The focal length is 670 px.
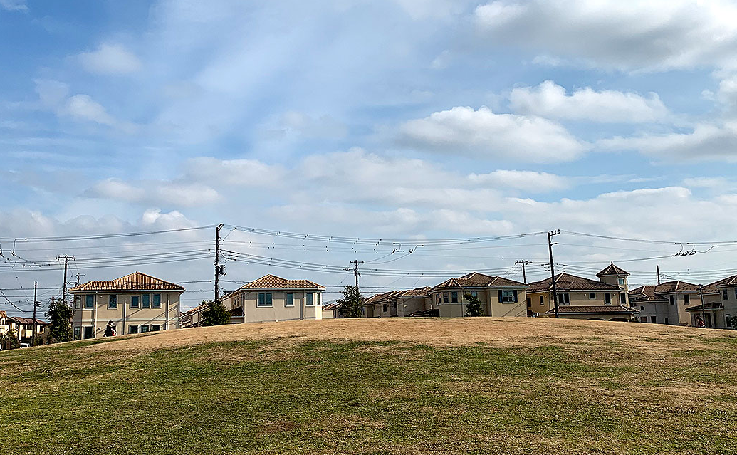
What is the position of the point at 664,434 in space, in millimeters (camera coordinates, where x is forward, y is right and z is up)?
(15753, 6710, -4719)

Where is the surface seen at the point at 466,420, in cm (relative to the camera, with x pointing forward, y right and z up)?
(1722, 244, -487)

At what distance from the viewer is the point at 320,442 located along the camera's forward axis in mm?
15593

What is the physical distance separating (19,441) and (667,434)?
15.3m

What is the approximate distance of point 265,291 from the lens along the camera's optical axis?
7976cm

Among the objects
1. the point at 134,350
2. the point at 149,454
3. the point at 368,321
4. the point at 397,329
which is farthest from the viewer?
the point at 368,321

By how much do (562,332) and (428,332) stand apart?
7.29m

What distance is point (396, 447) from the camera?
49.3 ft

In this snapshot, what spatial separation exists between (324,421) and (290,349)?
41.5ft

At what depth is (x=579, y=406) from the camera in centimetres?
1855

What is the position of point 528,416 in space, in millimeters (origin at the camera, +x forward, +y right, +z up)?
(17556, 4067, -4836)

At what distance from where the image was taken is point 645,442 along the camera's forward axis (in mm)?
15106

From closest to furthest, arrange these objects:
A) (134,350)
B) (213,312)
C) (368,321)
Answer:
1. (134,350)
2. (368,321)
3. (213,312)

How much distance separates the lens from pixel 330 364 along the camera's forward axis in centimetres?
2573

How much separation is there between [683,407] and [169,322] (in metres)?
67.3

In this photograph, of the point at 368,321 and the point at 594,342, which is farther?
the point at 368,321

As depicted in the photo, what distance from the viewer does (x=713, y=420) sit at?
16982mm

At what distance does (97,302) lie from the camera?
75150mm

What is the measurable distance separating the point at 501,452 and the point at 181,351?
64.9 feet

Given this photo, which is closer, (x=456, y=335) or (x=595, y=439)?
(x=595, y=439)

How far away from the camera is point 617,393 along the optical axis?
20.2 m

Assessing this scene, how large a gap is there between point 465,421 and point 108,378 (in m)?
14.1

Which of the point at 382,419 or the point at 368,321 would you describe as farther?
the point at 368,321
